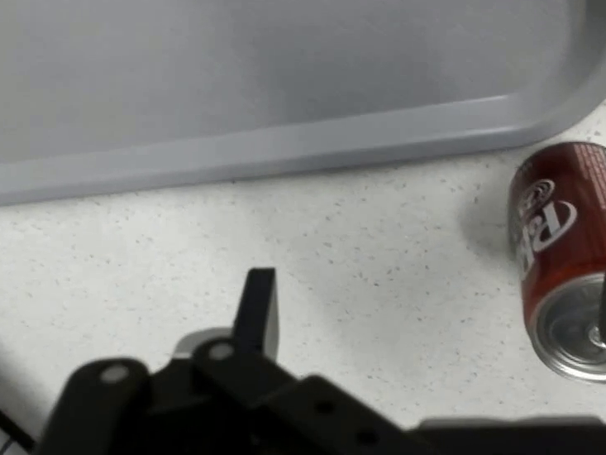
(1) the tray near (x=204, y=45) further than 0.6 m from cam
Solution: No
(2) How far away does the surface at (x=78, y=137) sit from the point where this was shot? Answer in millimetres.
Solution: 344 mm
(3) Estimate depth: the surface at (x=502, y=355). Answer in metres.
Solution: 0.367 m
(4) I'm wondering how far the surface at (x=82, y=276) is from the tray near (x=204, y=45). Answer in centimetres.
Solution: 19.4 cm
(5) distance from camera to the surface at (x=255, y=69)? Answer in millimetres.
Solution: 298 mm
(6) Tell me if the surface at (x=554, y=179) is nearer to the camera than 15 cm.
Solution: No
